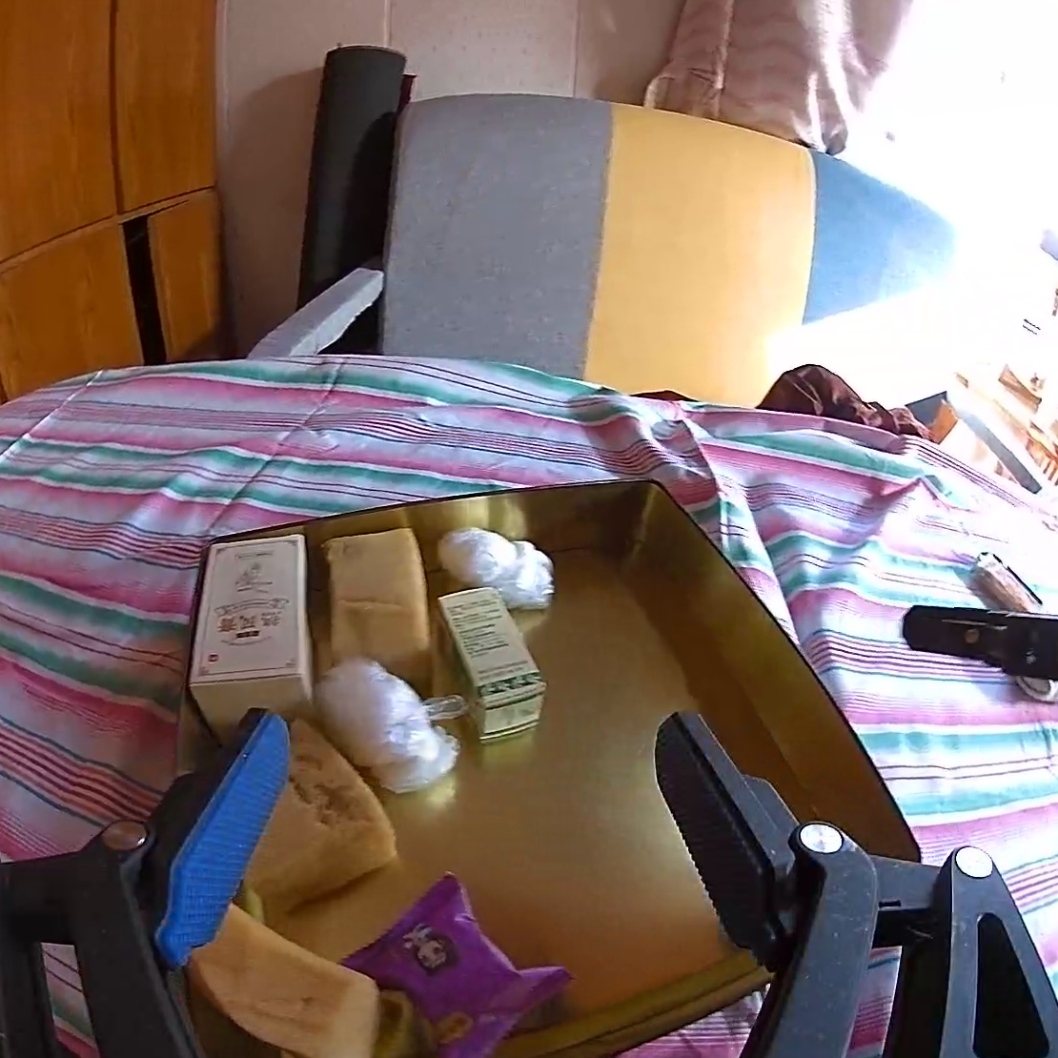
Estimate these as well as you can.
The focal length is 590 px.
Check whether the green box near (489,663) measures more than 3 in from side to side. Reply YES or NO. NO.
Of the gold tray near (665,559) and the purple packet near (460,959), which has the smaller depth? The purple packet.
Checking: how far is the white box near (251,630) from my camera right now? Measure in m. 0.253 m.
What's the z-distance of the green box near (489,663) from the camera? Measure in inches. 10.6 in.
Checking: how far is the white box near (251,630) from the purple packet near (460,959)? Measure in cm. 16.7 cm.
